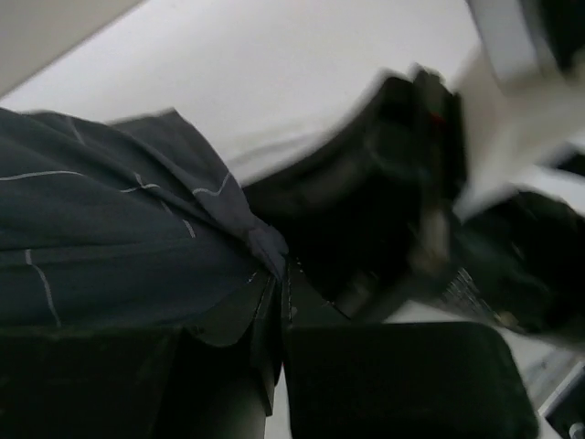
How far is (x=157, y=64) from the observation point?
478 millimetres

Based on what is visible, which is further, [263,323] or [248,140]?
[248,140]

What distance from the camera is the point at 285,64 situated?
484mm

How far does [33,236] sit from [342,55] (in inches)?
17.58

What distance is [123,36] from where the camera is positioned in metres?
0.484

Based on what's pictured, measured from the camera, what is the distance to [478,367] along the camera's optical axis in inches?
1.22

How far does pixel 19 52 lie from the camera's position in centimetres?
43.5

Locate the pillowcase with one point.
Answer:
(110, 233)

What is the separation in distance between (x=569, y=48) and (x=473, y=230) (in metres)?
0.068

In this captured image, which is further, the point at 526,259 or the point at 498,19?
the point at 526,259

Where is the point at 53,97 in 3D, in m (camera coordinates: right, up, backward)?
(-0.316, 0.166, -0.463)

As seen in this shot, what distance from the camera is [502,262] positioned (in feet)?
0.411

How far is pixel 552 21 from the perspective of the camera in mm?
67

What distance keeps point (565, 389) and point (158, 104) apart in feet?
2.000

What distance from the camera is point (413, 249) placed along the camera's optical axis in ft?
0.388

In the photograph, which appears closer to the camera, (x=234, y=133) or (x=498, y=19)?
(x=498, y=19)

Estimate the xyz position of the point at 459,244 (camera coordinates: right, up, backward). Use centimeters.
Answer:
(5.7, -0.7, -12.4)

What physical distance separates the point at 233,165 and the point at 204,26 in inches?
8.19
